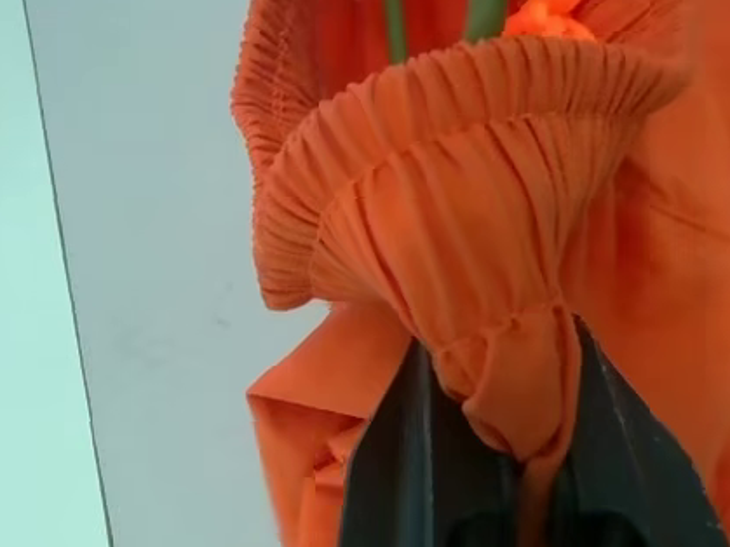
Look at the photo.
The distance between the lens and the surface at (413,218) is 6.2 centimeters.
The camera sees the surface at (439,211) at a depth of 6.1 centimeters.
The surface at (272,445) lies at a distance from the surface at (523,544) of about 7.0 centimeters.
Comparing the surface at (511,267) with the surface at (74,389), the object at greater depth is the surface at (74,389).
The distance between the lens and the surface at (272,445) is 12.6 centimeters.
